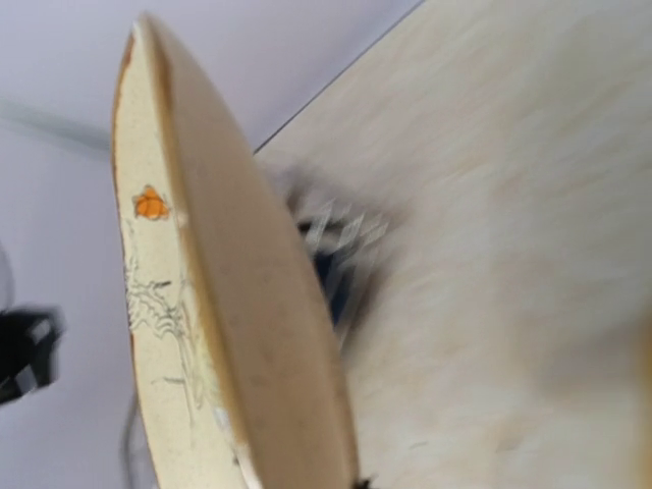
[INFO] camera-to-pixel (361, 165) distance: 51 centimeters
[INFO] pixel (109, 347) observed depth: 85 centimeters
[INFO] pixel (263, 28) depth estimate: 61 centimeters
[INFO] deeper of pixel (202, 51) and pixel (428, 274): Pixel (202, 51)
